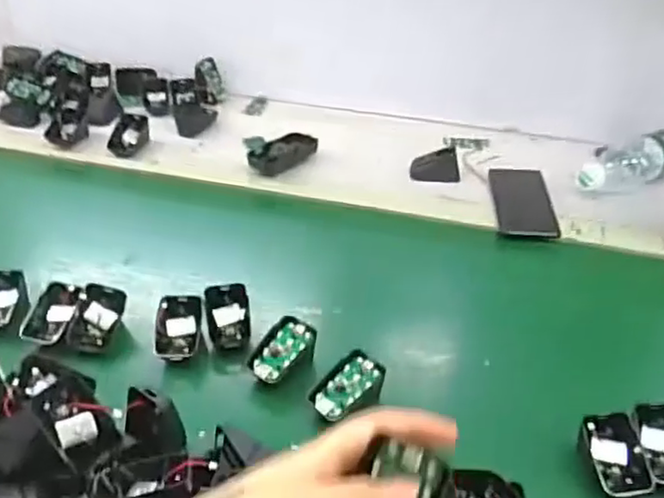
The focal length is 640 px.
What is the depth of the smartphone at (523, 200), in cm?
83.6
